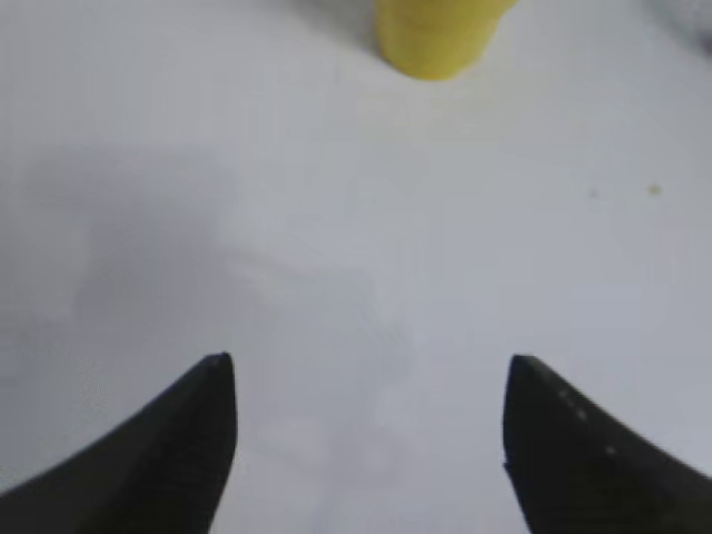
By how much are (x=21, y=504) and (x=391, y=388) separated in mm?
156

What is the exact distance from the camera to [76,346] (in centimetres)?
21.2

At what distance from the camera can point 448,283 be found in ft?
0.717

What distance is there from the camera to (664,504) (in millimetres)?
67

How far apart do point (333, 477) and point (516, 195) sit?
0.132 metres

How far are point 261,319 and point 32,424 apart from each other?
0.092m

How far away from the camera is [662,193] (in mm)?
227

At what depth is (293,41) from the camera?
239 millimetres

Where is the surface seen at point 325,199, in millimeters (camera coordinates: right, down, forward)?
(-13, -20, 225)

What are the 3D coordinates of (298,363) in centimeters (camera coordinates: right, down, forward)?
(-2.2, 4.4, 21.2)

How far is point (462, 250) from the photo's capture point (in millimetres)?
221

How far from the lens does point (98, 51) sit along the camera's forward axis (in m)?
0.236

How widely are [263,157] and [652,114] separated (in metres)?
0.166

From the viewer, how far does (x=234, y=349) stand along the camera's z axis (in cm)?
21.2

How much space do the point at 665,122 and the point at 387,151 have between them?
11.9 cm

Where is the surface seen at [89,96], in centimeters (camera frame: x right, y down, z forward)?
(-11.2, -6.4, 23.2)

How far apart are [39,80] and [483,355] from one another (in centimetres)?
21.6

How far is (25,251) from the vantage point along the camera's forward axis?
21.9cm
